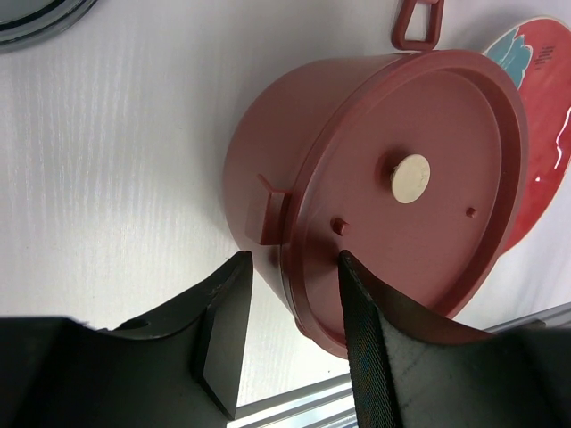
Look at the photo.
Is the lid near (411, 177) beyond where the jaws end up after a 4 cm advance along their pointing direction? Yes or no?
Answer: No
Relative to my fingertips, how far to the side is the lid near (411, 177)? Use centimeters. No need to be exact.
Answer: 5 cm to the right
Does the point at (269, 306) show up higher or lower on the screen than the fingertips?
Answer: Lower
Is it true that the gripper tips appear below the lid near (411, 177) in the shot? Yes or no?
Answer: Yes
